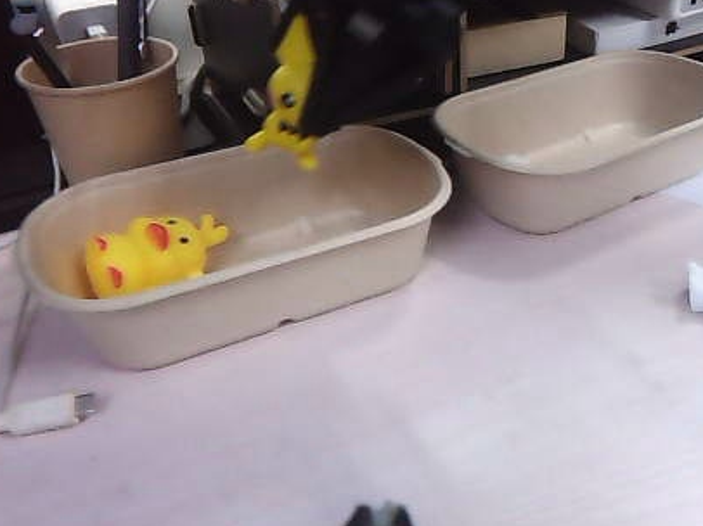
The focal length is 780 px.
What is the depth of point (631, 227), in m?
0.42
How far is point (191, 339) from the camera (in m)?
0.33
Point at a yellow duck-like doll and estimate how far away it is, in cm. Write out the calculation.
Location: (163, 250)
Opposite edges: (87, 268), (228, 231)
Apparent size = √((228 − 87)² + (268 − 231)²) = 146 px
True size ≈ 6.5 cm
Depth = focal length × true size ÷ apparent size = 780 × 6.5 ÷ 146 = 34.7 cm
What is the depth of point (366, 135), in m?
0.41
